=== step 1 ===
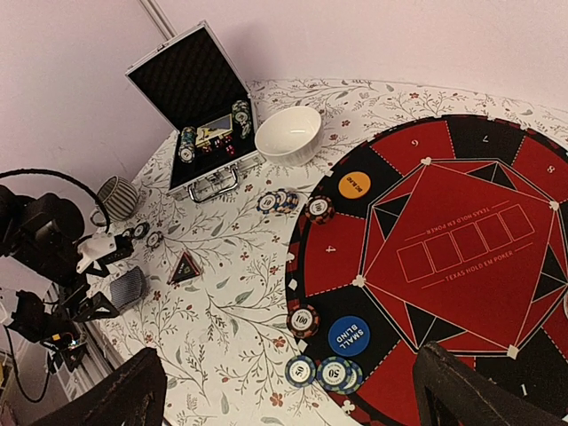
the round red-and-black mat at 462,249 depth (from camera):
0.324 meters.
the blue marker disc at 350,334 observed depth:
0.321 meters.
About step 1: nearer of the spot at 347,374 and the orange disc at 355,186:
The spot at 347,374.
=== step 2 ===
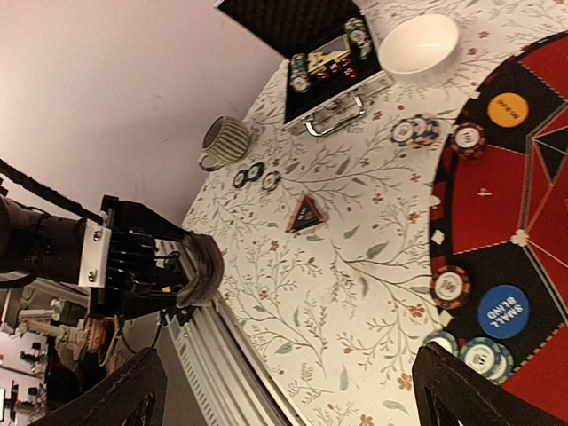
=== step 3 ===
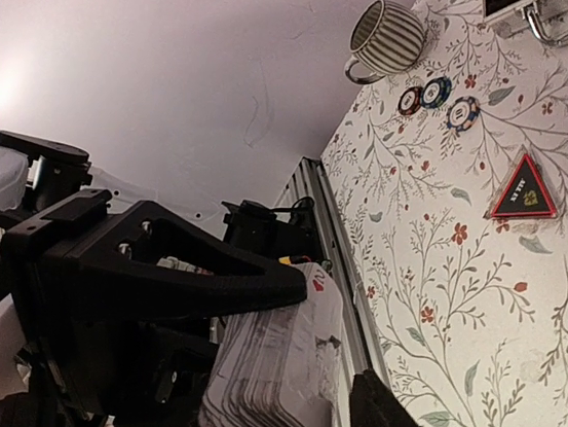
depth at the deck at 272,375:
0.085 meters.
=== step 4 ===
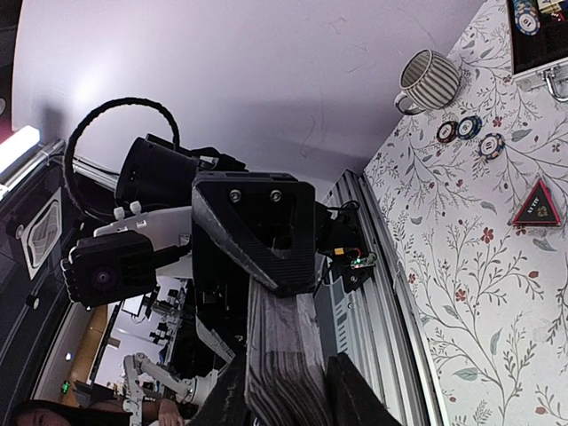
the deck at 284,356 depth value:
0.078 meters.
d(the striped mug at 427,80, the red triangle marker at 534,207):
0.264 meters.
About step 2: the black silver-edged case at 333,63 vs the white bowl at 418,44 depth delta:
0.161 meters.
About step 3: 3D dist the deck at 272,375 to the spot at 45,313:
0.078 meters.
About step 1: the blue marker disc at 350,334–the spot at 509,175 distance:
0.309 meters.
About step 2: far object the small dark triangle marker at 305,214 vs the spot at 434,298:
The small dark triangle marker at 305,214.
